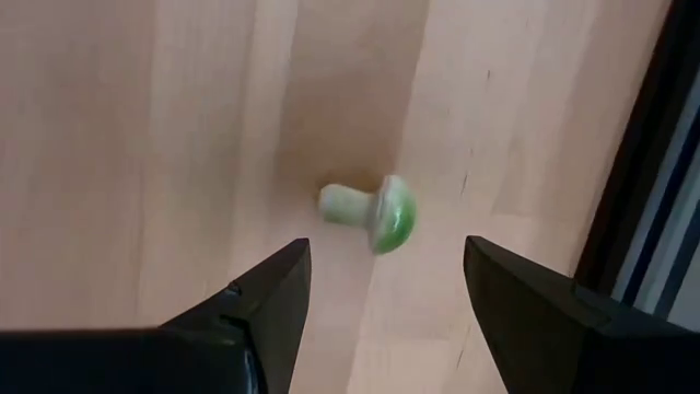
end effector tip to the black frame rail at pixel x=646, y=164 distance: 13 cm
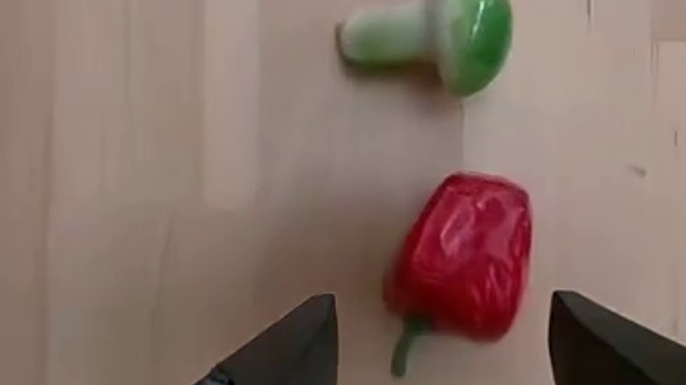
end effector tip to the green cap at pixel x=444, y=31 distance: 6 cm
